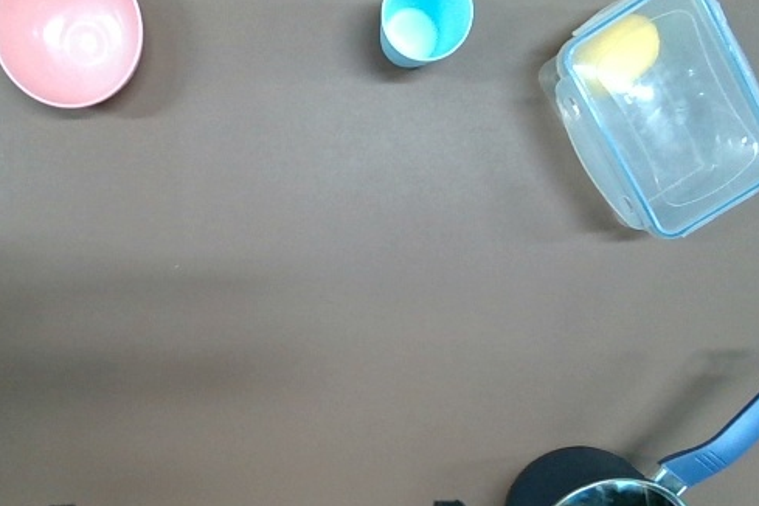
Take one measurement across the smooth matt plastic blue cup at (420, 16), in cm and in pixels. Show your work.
Actual size ≈ 8.1 cm
Opposite edges: (381, 16), (472, 16)
Size in pixels = 472 - 381 = 91 px
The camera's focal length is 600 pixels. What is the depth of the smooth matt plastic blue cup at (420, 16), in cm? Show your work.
Distance = focal length * actual size / size in pixels = 600 * 8.1 / 91 = 53.4 cm
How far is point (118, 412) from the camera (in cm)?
64.4
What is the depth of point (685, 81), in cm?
54.7
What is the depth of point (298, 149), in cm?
59.5
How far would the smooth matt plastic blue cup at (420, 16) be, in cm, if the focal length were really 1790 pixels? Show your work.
Distance = focal length * actual size / size in pixels = 1790 * 8.1 / 91 = 159.3 cm
